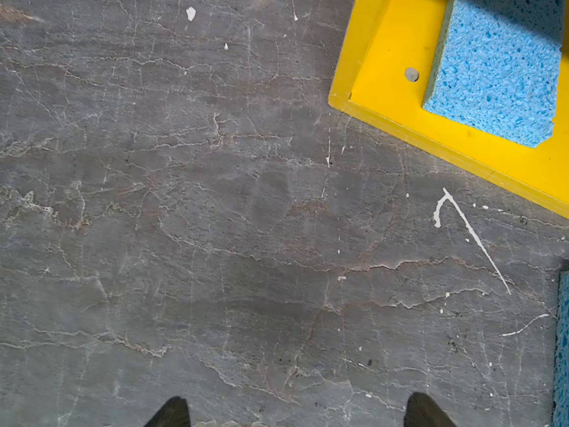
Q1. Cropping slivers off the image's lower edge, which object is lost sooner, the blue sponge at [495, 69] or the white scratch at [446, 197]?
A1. the white scratch

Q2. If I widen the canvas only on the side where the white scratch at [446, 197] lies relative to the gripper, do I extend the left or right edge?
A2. right

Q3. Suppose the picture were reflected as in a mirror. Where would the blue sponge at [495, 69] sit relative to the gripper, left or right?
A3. left

